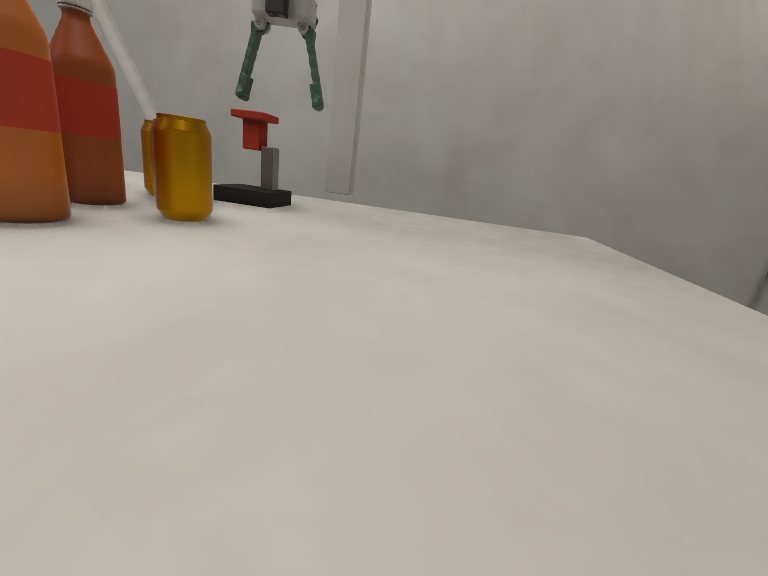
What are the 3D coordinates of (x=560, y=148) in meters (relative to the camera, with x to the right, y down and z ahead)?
(0.732, -0.579, 1.520)

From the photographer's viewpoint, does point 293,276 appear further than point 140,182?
No

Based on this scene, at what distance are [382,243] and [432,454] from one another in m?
0.365

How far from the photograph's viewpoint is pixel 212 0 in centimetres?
160.2

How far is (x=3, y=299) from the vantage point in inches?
7.53

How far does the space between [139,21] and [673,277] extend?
89.50 inches

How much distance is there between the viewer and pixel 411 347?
0.198 meters

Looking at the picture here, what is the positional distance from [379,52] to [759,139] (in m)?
1.514

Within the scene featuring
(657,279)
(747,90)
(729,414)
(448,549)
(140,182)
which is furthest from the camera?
(747,90)

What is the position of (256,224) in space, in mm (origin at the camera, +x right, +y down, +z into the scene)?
(-169, -84, 485)

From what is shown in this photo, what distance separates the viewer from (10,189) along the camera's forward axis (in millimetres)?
324

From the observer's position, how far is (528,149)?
1.542 metres

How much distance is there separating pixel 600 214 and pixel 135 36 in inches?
88.72

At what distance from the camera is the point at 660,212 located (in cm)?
151.9

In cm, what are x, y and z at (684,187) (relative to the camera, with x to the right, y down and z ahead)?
(121.3, -40.6, 147.9)

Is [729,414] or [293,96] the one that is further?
[293,96]

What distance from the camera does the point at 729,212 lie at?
1475 millimetres

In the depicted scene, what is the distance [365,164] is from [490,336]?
1578mm

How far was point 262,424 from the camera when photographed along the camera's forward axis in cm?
12.7

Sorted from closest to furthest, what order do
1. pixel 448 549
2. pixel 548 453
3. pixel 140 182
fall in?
pixel 448 549, pixel 548 453, pixel 140 182

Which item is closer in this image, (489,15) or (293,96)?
(489,15)

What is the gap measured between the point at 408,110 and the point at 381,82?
16.4cm

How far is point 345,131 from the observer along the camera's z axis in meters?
1.128
